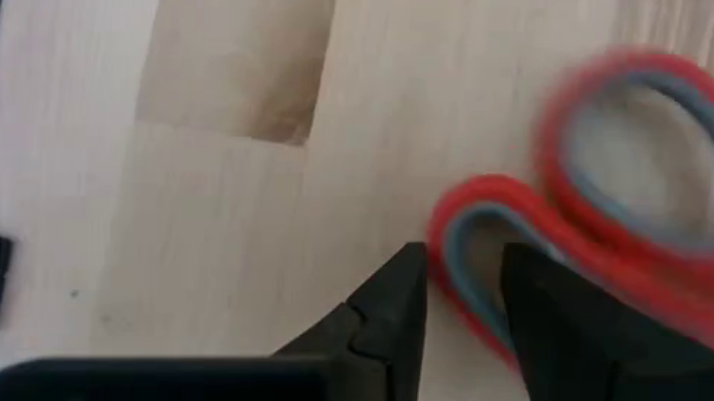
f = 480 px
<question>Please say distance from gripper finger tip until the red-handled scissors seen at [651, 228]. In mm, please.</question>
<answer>Estimated at 41 millimeters.</answer>
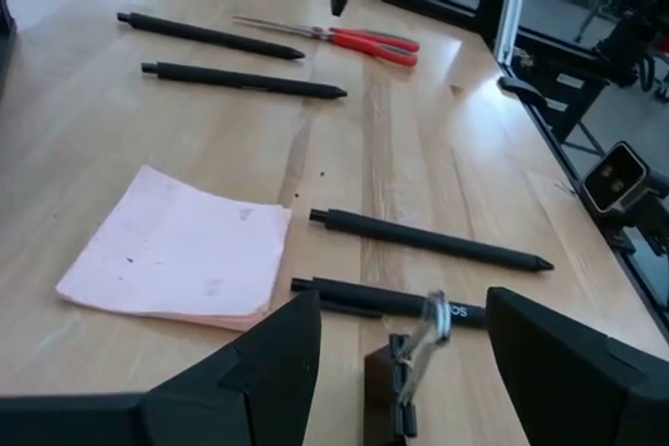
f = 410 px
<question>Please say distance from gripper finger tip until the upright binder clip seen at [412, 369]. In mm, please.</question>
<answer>Estimated at 24 millimeters.</answer>
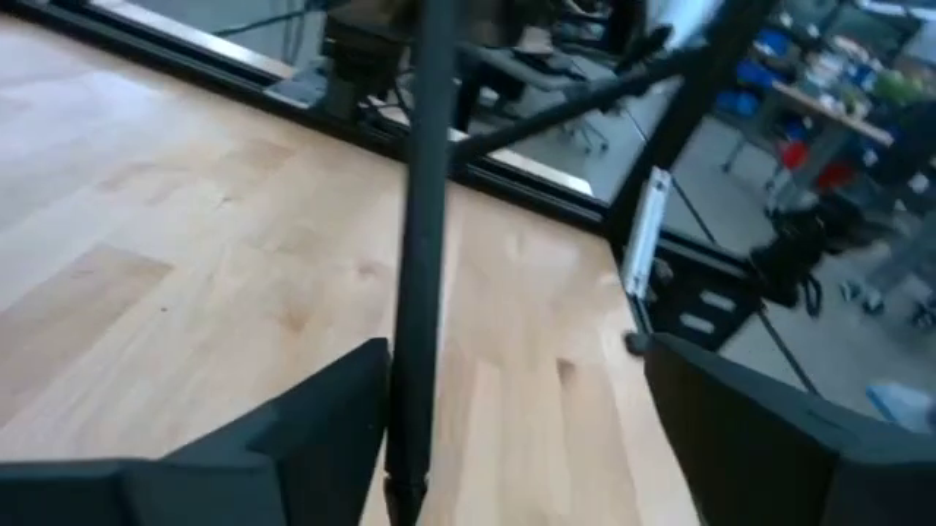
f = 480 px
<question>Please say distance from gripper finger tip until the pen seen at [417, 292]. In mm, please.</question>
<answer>Estimated at 29 millimeters.</answer>
